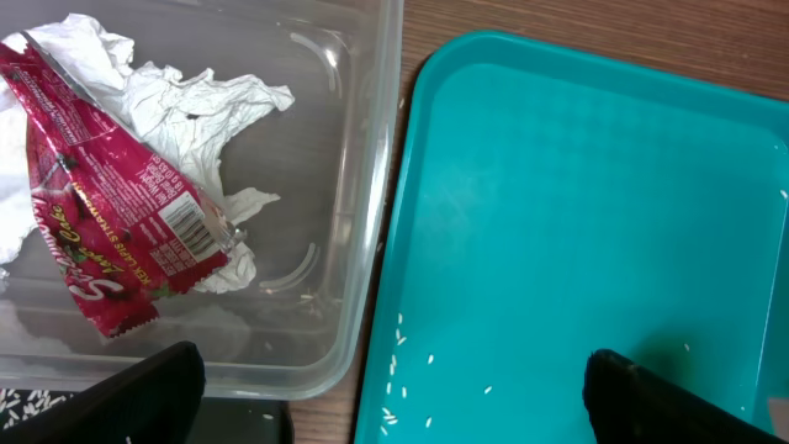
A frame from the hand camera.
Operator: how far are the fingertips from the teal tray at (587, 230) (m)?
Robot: Approximately 0.218 m
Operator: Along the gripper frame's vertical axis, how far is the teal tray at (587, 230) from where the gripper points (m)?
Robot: Down 0.050 m
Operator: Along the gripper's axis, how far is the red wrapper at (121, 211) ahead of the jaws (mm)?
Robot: Approximately 95 mm
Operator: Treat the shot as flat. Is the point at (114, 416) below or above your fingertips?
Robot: Below
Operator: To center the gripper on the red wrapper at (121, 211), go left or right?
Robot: Left
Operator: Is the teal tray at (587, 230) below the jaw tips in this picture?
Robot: No
